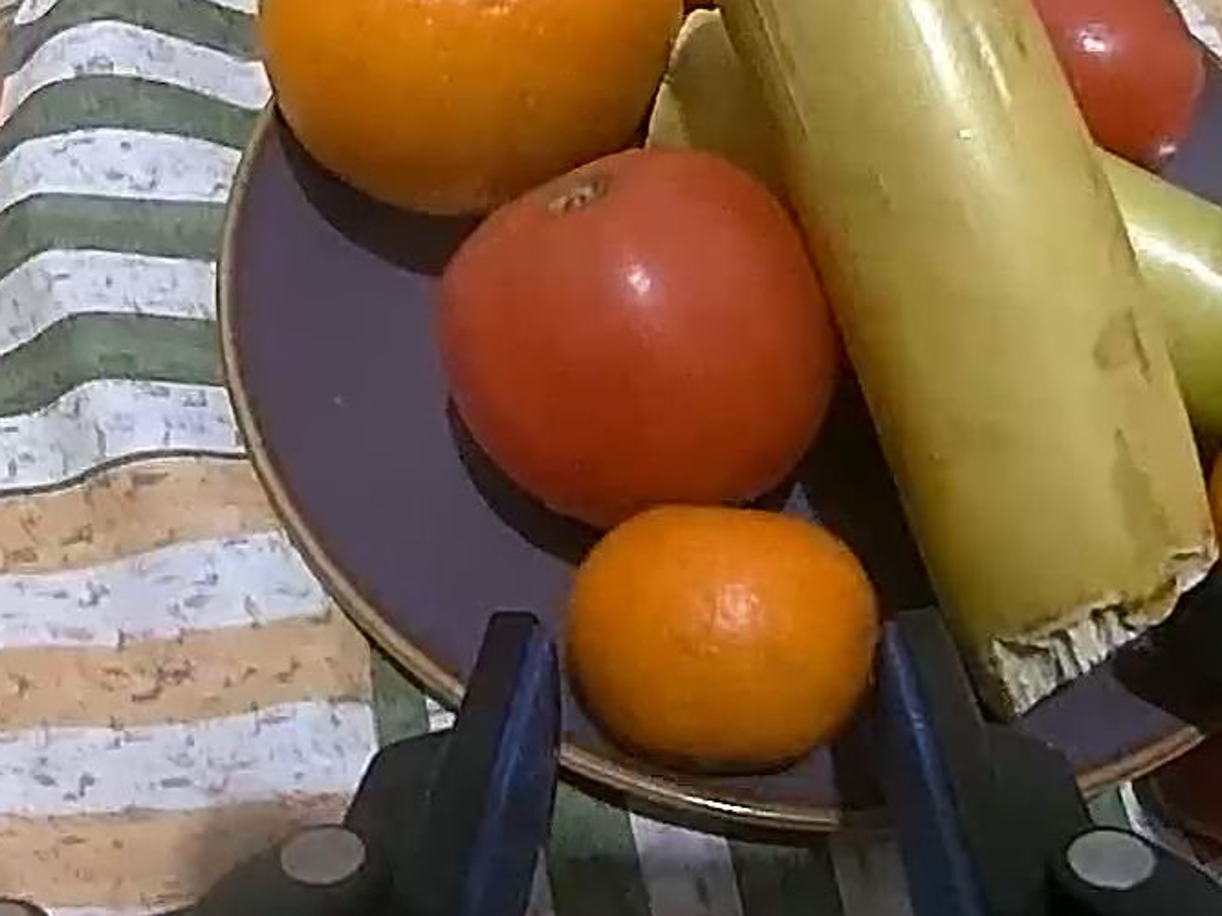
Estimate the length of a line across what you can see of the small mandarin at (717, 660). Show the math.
Actual size: about 3.0 cm
Edges: (704, 772), (737, 507)
Size in pixels = sqrt((737 - 704)^2 + (772 - 507)^2) = 267 px
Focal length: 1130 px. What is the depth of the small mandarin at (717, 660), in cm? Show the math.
Distance from the camera = focal length * actual size / size in pixels = 1130 * 3.0 / 267 = 12.7 cm
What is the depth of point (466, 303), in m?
0.132
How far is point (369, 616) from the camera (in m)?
0.131
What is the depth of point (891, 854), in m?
0.136
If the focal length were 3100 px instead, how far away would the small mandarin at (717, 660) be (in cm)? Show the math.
Distance from the camera = focal length * actual size / size in pixels = 3100 * 3.0 / 267 = 34.8 cm
